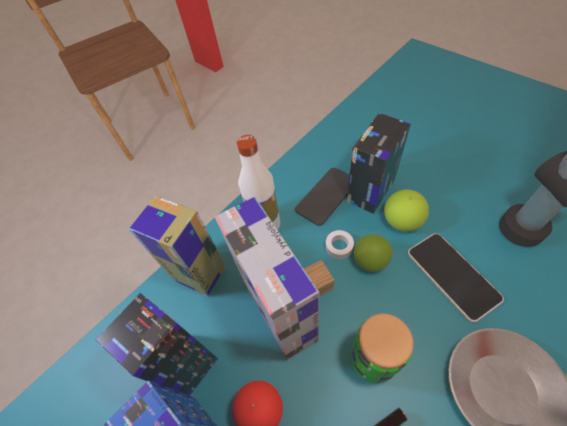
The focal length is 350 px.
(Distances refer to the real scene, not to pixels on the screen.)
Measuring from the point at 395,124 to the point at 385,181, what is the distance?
10.4 cm

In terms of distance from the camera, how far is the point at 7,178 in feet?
6.26

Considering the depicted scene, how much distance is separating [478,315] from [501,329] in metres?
0.04

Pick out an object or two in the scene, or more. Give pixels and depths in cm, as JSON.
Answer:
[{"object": "ball", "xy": [373, 253], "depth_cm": 58.9}, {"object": "block", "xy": [320, 277], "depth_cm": 59.4}, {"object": "box", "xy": [376, 161], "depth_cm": 58.8}]

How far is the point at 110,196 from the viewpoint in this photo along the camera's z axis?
1774 mm

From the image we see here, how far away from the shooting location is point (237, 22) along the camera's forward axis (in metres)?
2.61

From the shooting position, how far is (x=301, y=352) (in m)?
0.57

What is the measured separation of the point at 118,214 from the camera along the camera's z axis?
1.71 metres

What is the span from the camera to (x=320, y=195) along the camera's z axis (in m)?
0.73

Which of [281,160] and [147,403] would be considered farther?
[281,160]

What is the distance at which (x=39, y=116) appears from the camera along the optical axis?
7.157 feet

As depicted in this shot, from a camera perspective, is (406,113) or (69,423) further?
(406,113)

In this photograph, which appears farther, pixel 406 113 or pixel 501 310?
pixel 406 113

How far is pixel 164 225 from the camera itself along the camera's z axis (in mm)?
499

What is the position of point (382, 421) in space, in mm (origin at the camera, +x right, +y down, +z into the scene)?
(139, 293, 488)

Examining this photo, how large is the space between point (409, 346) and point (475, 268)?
266 millimetres

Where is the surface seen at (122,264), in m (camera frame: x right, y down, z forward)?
(-0.717, 0.228, 1.549)

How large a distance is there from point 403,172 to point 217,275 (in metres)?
0.45
